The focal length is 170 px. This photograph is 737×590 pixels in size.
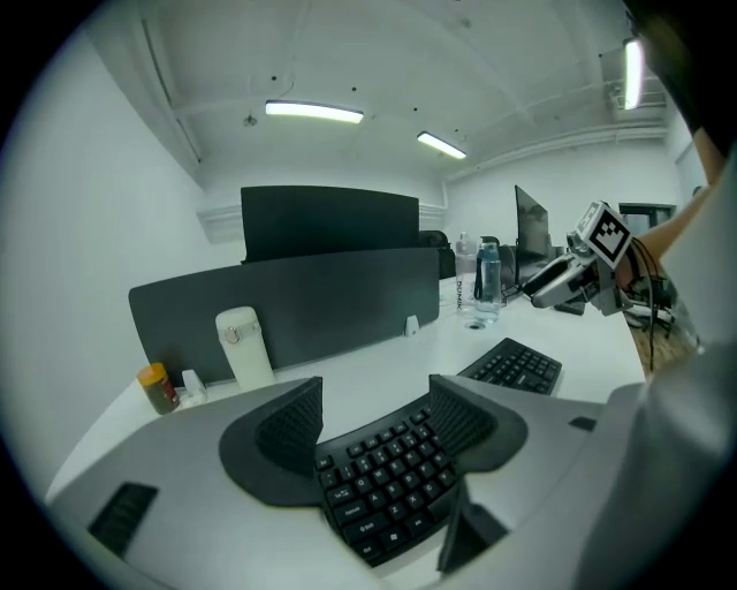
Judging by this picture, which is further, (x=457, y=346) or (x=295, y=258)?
(x=457, y=346)

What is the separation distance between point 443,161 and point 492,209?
154.4cm

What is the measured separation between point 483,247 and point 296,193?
1.887 feet

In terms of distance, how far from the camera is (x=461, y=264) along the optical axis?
0.553 m

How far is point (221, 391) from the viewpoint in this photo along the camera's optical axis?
0.900ft

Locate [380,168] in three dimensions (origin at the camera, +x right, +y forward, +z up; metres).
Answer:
(0.258, 3.083, 2.489)

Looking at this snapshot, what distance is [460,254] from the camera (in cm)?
54.9

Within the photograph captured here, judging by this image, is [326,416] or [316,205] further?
[316,205]

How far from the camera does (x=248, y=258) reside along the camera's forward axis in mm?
399

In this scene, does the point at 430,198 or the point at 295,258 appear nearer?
the point at 295,258

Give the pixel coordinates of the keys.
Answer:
[386, 485]

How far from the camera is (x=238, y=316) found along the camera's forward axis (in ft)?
0.800

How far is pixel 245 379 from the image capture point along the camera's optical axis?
24.9 cm

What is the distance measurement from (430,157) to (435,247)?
10.026 feet

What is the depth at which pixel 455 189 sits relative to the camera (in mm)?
3528

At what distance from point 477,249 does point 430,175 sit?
4.204 meters

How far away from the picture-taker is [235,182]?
212.4 cm

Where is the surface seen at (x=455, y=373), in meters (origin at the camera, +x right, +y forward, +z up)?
(0.175, 0.305, -0.167)
